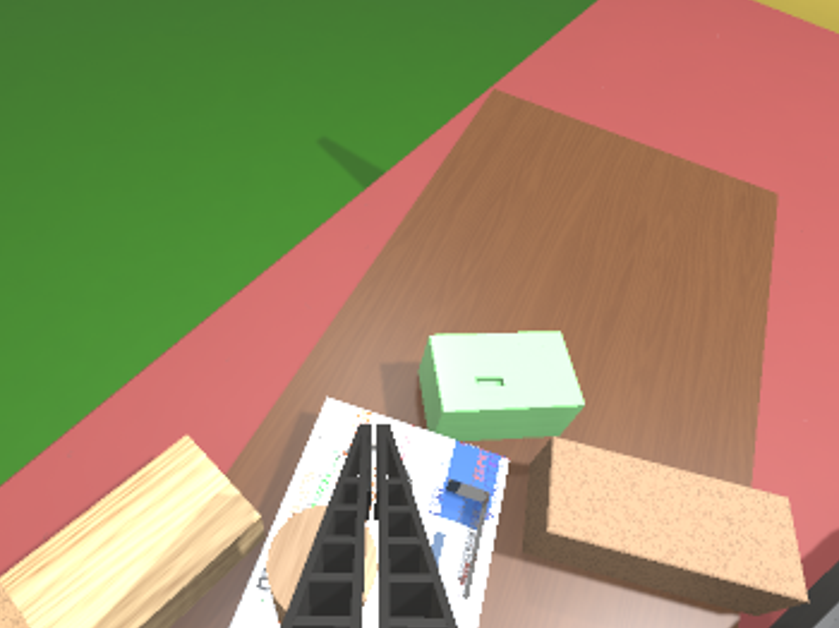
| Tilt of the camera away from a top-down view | 37° |
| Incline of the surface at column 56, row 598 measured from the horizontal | 0° |
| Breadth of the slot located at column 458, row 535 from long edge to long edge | 0.8 inches |
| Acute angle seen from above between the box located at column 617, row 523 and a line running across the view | 11° |
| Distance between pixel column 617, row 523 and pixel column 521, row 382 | 3.0 inches |
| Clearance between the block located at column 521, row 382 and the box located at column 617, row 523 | 0.6 inches |
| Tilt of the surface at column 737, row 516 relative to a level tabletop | 0° |
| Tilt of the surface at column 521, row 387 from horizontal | 0° |
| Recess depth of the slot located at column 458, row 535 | 0.6 inches |
